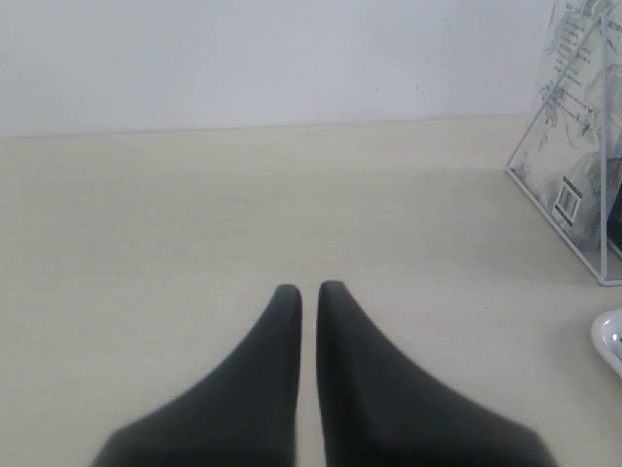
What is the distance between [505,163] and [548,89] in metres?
0.109

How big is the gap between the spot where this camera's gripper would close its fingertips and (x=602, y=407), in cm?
26.8

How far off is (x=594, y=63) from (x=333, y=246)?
10.52 inches

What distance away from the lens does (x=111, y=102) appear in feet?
2.189

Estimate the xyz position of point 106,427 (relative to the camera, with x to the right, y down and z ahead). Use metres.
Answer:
(-0.130, 0.138, 0.309)

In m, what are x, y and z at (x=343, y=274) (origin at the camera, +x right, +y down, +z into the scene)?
(0.030, 0.055, 0.415)

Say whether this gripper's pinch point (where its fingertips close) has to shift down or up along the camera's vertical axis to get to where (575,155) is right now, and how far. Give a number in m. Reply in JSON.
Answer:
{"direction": "up", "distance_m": 0.082}

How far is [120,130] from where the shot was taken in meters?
0.692

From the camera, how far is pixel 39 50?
24.79 inches

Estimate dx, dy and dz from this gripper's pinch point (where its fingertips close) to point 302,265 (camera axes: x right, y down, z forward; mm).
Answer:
(-7, 16, 309)

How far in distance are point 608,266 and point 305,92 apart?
1.375 feet

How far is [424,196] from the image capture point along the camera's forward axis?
0.514 meters

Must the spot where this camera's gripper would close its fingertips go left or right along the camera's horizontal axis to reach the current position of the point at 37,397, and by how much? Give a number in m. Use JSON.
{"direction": "left", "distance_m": 0.188}

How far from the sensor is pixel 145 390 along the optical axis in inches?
12.98

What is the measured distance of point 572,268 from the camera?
411 mm

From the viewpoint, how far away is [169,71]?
644 mm

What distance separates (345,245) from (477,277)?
0.119m

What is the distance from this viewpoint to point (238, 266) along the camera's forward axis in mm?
432

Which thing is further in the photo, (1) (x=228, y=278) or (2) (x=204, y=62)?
(2) (x=204, y=62)

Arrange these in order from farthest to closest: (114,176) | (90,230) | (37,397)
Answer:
(114,176) → (90,230) → (37,397)

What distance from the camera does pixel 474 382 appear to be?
0.319 m

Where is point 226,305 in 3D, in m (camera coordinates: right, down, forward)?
(-0.067, 0.076, 0.393)

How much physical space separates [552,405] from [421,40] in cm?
47.4

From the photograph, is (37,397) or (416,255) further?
(416,255)

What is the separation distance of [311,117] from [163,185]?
23.6 cm

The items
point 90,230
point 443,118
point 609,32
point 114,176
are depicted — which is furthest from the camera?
point 443,118

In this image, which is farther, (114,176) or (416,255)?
(114,176)
